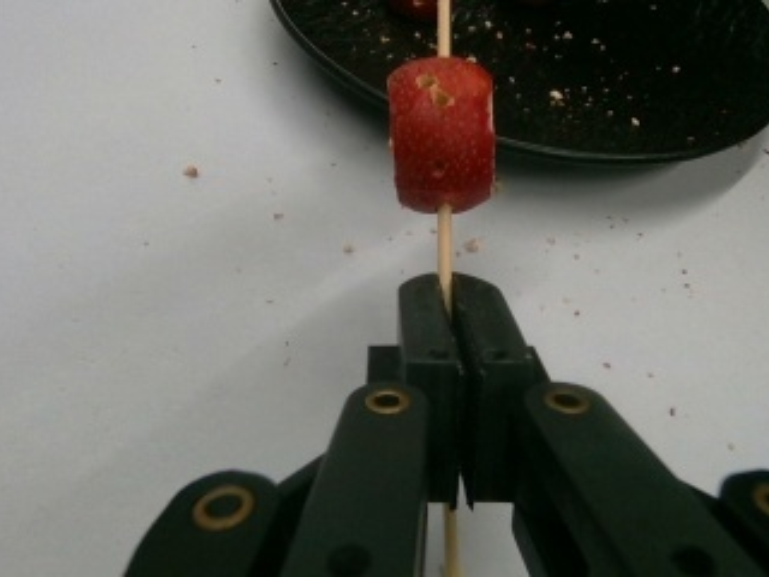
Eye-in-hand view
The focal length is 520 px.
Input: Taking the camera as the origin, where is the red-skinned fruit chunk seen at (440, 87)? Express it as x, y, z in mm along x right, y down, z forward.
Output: (8, -33, 84)
